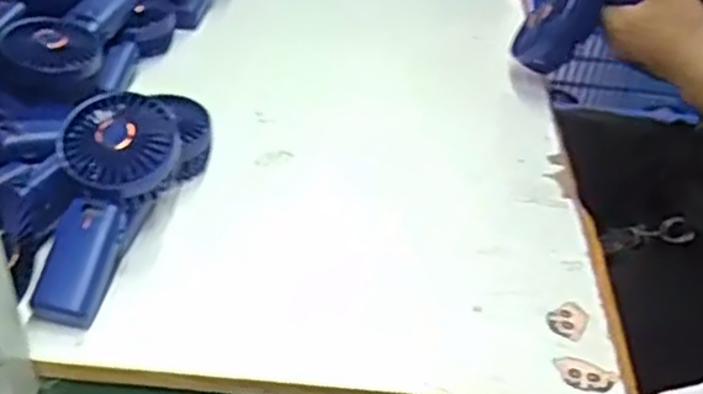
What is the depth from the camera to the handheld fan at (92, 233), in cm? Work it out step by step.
Opposite edges: (127, 91), (80, 328)
Physical span across the line of sight: about 17.5 cm
Span in the image = sqrt((127 - 80)^2 + (328 - 91)^2) = 242 px
Focal length: about 830 px
Distance = focal length * physical span / span in the image = 830 * 17.5 / 242 = 60.0 cm
